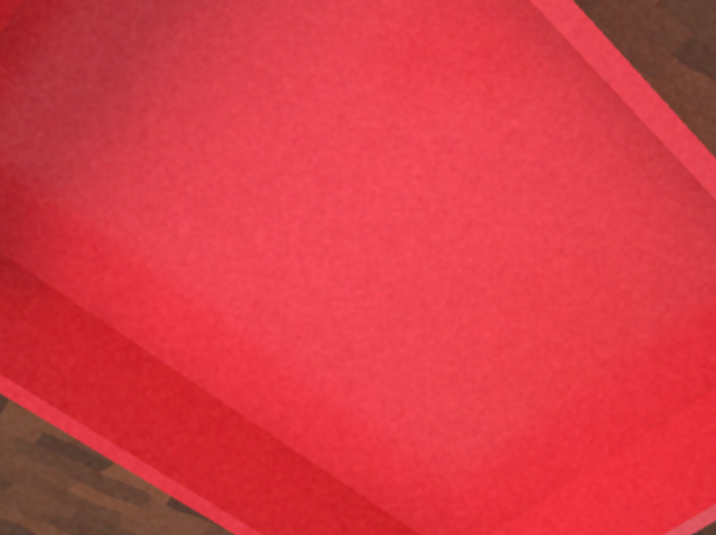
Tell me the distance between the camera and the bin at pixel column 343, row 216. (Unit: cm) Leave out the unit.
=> 26.4
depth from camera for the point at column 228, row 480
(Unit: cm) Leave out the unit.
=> 29.3
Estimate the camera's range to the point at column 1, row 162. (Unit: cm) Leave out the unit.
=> 26.6
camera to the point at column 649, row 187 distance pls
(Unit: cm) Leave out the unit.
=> 24.5
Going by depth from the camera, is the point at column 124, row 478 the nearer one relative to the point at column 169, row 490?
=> No.
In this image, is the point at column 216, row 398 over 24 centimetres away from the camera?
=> Yes.
